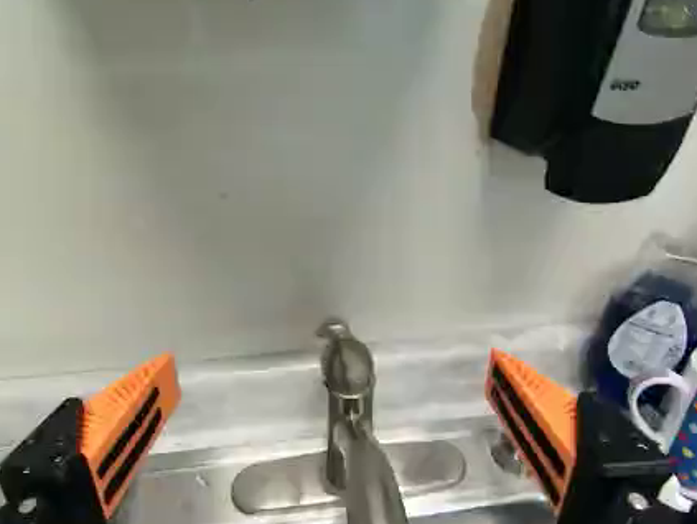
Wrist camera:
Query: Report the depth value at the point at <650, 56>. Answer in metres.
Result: 0.257 m
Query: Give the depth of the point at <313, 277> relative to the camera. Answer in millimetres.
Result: 422 mm
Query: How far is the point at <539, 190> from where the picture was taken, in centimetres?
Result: 41.1 cm
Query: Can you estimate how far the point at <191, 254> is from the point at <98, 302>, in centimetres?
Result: 11.7 cm
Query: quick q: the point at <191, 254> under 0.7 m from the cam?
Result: yes
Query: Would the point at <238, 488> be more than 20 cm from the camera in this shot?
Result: yes
